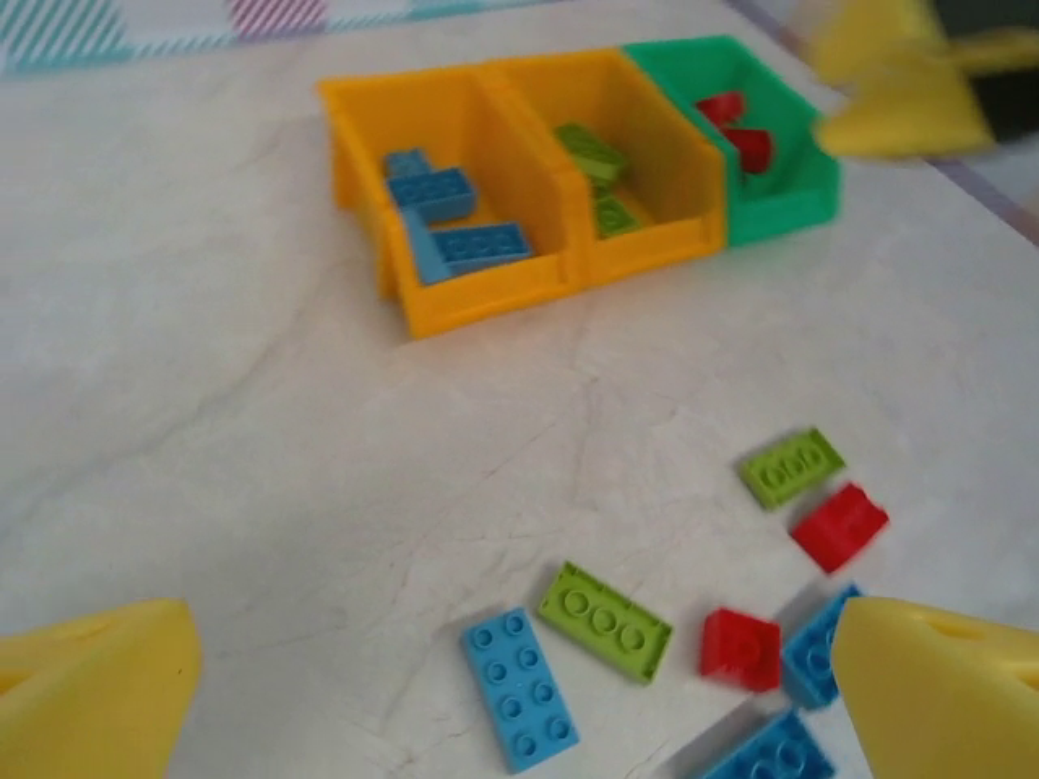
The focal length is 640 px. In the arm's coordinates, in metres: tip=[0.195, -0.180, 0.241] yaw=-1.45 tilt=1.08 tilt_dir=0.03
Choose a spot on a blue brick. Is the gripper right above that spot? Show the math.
Blue brick: pixel (525, 705)
Spot straight below the gripper: (422, 771)
Offset right in the picture ≈ 0.042 m
Offset up in the picture ≈ 0.024 m
Picture right, in the arm's axes = (cos(yaw), sin(yaw)) = (cos(-1.45), sin(-1.45)) = (0.121, -0.993)
Picture up, in the arm's axes = (-sin(yaw), cos(yaw)) = (0.993, 0.121)
Move = offset right · picture right + offset up · picture up = 0.042 · (0.121, -0.993) + 0.024 · (0.993, 0.121) = (0.029, -0.039) m
New position = tip + move = (0.195, -0.180) + (0.029, -0.039) = (0.224, -0.219) m
Length of the move = √(0.029² + (-0.039)²) = 0.049 m
Lined up (within 0.02 m)? 0.049 ≥ 0.02, so no
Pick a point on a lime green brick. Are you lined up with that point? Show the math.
Lime green brick: pixel (611, 625)
Spot straight below the gripper: (422, 771)
Offset right in the picture ≈ 0.089 m
Offset up in the picture ≈ 0.063 m
Picture right, in the arm's axes = (cos(yaw), sin(yaw)) = (cos(-1.45), sin(-1.45)) = (0.121, -0.993)
Picture up, in the arm's axes = (-sin(yaw), cos(yaw)) = (0.993, 0.121)
Move = offset right · picture right + offset up · picture up = 0.089 · (0.121, -0.993) + 0.063 · (0.993, 0.121) = (0.073, -0.081) m
New position = tip + move = (0.195, -0.180) + (0.073, -0.081) = (0.268, -0.261) m
Length of the move = √(0.073² + (-0.081)²) = 0.109 m
Lined up (within 0.02 m)? 0.109 ≥ 0.02, so no
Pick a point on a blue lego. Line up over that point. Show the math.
Blue lego: pixel (442, 195)
Spot straight below the gripper: (422, 771)
Offset right in the picture ≈ -0.013 m (as if seen from straight overhead; perspective puts the point's pixel right of the landing spot)
Offset up in the picture ≈ 0.348 m
Picture right, in the arm's axes = (cos(yaw), sin(yaw)) = (cos(-1.45), sin(-1.45)) = (0.121, -0.993)
Picture up, in the arm's axes = (-sin(yaw), cos(yaw)) = (0.993, 0.121)
Move = offset right · picture right + offset up · picture up = -0.013 · (0.121, -0.993) + 0.348 · (0.993, 0.121) = (0.344, 0.055) m
New position = tip + move = (0.195, -0.180) + (0.344, 0.055) = (0.539, -0.125) m
Length of the move = √(0.344² + 0.055²) = 0.348 m
Lined up already (within 0.02 m)? 0.348 ≥ 0.02, so no
